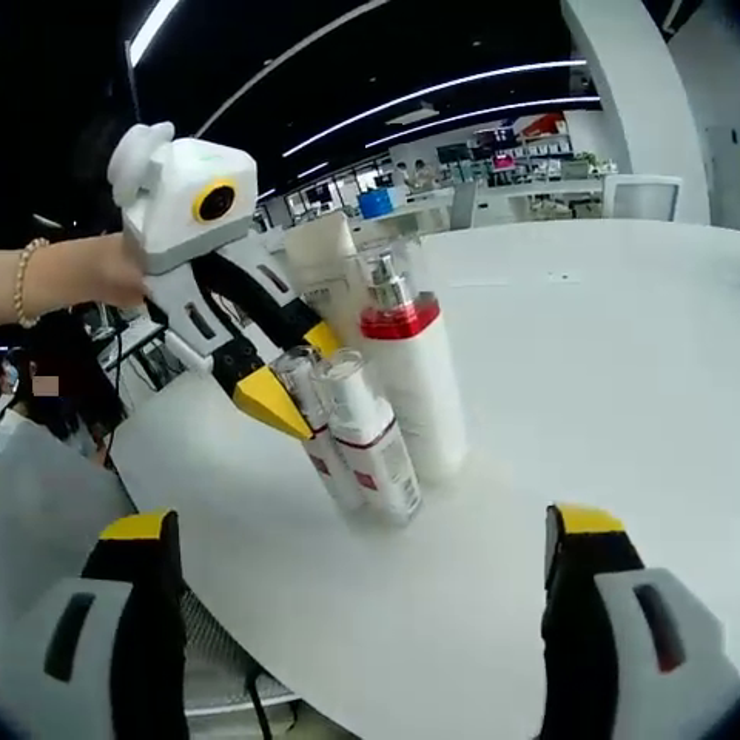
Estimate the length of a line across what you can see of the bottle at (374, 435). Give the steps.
True size ≈ 3.2 cm
Endpoints: (341, 451), (397, 425)
Size in the image = √((397 − 341)² + (451 − 425)²) = 62 px
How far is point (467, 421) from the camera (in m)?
0.26
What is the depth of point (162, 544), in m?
0.07
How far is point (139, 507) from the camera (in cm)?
28.9
